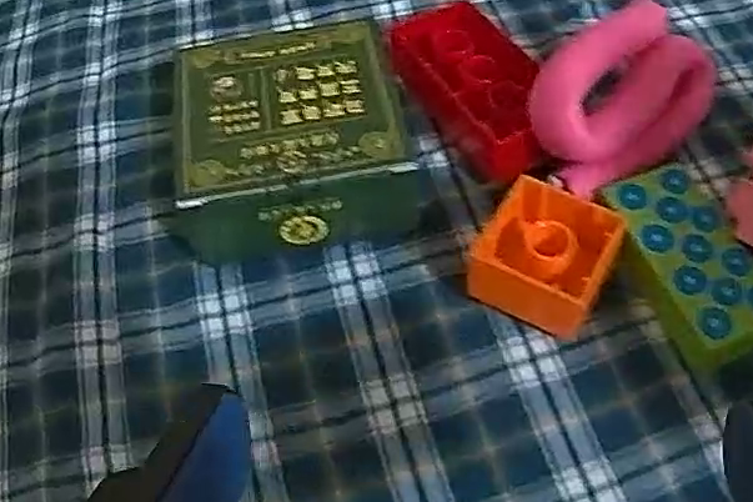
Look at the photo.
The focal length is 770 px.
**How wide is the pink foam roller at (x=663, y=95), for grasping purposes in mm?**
48 mm

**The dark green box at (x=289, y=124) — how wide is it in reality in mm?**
63 mm

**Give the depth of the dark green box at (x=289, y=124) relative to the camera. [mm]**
208 mm

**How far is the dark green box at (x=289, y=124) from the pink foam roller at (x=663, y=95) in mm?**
112 mm

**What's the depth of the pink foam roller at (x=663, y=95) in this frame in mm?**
232 mm

